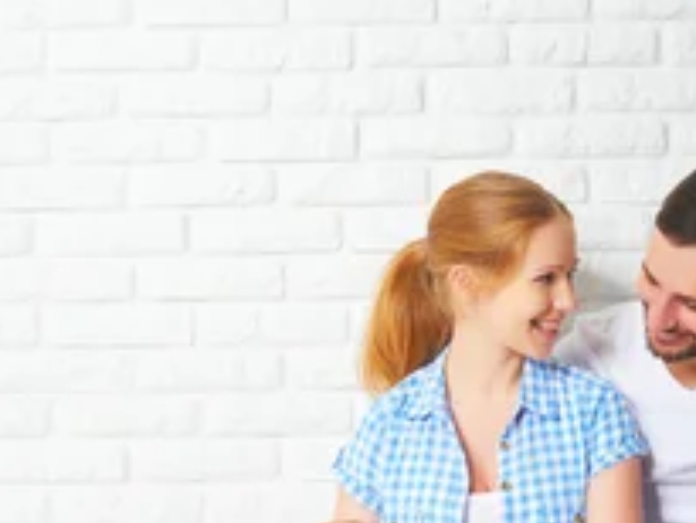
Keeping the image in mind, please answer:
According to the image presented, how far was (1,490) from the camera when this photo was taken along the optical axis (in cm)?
334

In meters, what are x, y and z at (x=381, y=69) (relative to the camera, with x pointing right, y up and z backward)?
(0.06, 0.32, -3.33)

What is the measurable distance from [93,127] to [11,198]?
0.18m

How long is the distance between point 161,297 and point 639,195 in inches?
32.3

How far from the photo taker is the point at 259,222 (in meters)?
3.32

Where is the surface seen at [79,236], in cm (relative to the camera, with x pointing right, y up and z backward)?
(-45, 4, -332)

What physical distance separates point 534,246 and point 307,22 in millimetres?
637

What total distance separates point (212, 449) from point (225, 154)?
50 centimetres

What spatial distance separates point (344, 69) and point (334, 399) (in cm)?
55

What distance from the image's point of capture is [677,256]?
2.94m

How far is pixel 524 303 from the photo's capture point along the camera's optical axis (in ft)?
9.67

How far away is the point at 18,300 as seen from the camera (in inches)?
131

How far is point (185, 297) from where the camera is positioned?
3325 millimetres

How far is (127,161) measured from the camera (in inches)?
131

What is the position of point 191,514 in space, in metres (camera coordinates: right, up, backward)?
(-0.27, -0.43, -3.33)

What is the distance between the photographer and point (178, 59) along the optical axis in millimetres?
3323

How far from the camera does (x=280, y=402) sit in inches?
131

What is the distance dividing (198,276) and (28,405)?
37 cm
